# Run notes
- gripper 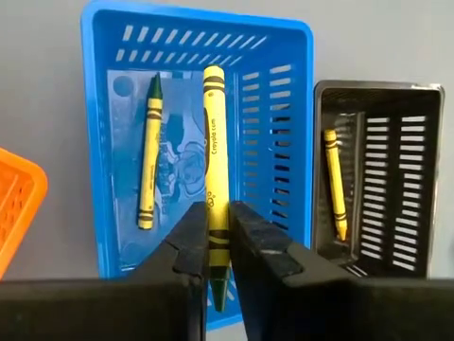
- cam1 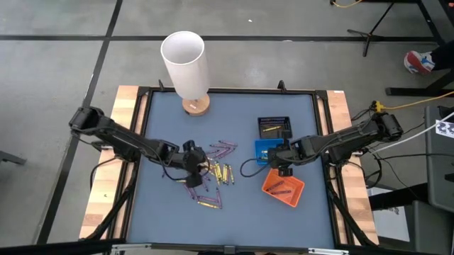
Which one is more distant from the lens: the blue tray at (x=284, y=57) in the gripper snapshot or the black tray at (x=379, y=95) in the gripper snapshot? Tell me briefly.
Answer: Looks like the black tray.
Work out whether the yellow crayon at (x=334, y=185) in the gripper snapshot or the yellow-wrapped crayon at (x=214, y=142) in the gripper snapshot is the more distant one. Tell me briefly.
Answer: The yellow crayon is the more distant one.
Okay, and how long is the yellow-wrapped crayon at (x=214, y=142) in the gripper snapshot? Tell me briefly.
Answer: That's around 3.4 in.
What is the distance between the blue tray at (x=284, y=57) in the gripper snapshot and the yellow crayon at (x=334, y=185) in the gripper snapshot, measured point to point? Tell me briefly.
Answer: Roughly 4.7 in.
